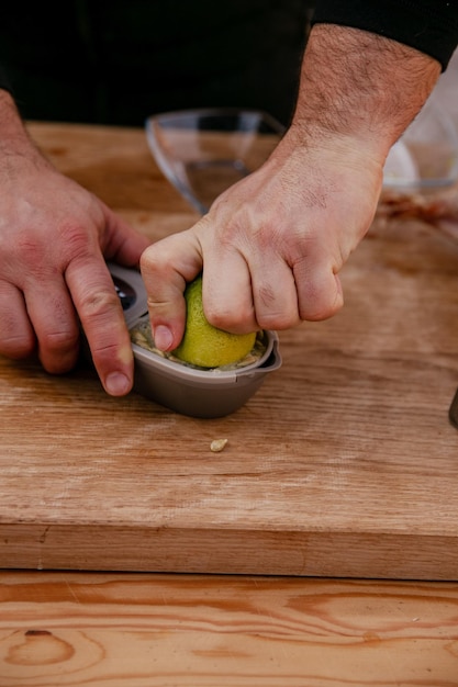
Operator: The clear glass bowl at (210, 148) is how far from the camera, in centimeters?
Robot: Roughly 104.6 centimeters from the viewpoint.
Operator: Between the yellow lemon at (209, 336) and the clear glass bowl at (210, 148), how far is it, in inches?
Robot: They're about 19.1 inches apart.
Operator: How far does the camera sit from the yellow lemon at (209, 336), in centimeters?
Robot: Around 60.3 centimeters.
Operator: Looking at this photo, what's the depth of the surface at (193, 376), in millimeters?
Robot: Looks like 607 millimeters.
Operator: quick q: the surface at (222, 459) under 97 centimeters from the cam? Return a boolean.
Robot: True
